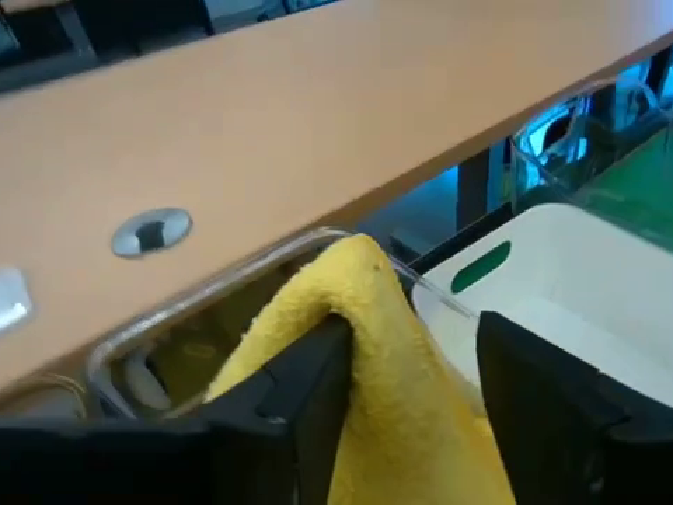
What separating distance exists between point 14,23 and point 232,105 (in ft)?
7.28

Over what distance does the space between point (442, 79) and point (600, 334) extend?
46.9cm

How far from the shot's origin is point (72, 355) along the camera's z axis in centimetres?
33.0

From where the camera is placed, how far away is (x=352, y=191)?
1.469ft

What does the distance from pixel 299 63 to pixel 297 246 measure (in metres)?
0.50

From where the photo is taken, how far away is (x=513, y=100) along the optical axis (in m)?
0.57

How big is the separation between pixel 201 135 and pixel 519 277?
449mm

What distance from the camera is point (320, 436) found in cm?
7.4

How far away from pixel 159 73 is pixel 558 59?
66.9cm

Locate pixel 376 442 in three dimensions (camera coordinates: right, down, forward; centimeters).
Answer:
(0.9, 4.4, 10.4)

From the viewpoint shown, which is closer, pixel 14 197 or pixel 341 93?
pixel 14 197

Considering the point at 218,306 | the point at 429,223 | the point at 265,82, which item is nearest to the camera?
the point at 218,306

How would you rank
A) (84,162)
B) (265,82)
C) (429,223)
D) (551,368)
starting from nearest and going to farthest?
(551,368), (429,223), (84,162), (265,82)

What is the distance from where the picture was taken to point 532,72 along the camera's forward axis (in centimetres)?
63.6

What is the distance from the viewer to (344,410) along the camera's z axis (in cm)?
9.4

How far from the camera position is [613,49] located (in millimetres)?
663

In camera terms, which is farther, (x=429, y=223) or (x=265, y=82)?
(x=265, y=82)

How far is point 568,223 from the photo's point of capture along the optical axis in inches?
11.34

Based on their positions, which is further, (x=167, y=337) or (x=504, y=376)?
(x=167, y=337)

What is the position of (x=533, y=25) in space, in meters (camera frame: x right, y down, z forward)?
(0.353, -0.406, 0.793)

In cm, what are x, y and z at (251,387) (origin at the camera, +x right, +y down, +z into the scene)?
(-1.3, 2.0, 6.9)

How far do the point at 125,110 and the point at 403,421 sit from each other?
0.73 metres

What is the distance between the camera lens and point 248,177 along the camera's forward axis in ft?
1.61
